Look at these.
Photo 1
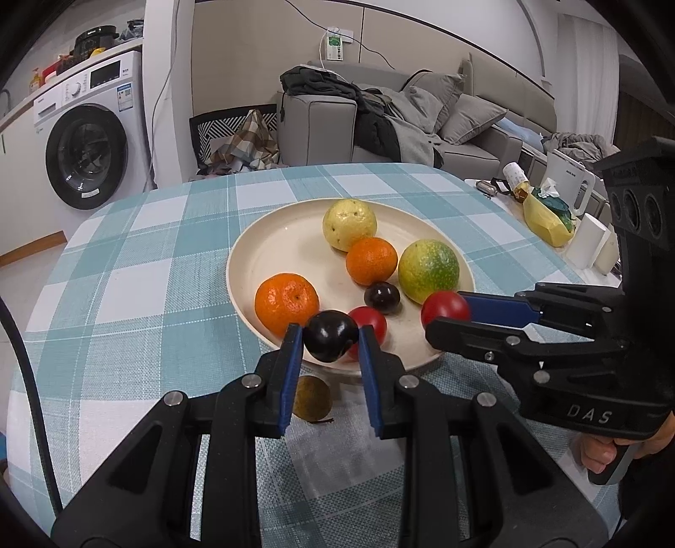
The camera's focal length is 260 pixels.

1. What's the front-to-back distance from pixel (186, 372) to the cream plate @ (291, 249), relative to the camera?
9 centimetres
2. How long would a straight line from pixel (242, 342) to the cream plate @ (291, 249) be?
9 centimetres
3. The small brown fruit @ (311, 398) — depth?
12 centimetres
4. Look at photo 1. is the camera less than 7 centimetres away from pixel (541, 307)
no
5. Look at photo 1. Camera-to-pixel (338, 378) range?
14 centimetres
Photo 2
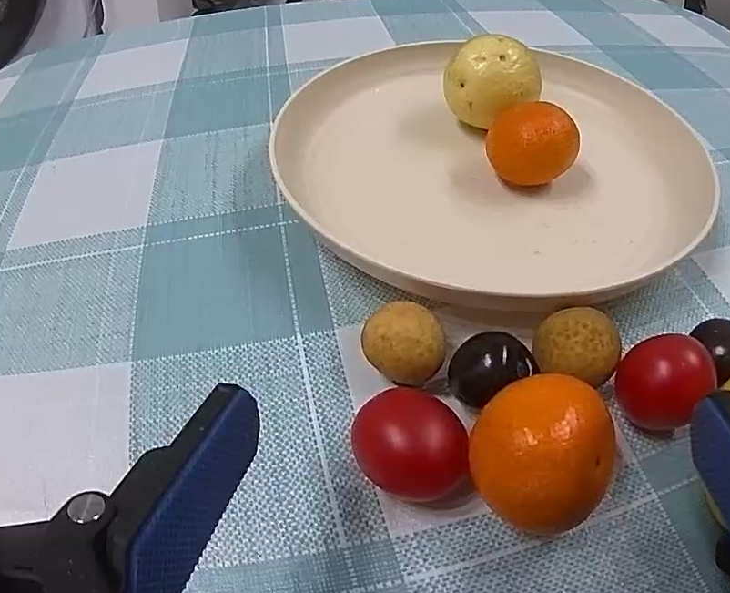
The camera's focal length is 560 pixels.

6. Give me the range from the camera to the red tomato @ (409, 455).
13 centimetres
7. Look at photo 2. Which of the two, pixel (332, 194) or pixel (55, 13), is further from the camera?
pixel (55, 13)
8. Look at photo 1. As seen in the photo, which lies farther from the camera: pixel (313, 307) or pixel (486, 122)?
pixel (486, 122)
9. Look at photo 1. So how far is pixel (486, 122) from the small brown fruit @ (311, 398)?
173 centimetres
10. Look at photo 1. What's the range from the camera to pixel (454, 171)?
117 centimetres
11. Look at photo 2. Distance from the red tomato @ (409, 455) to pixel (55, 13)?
121 centimetres
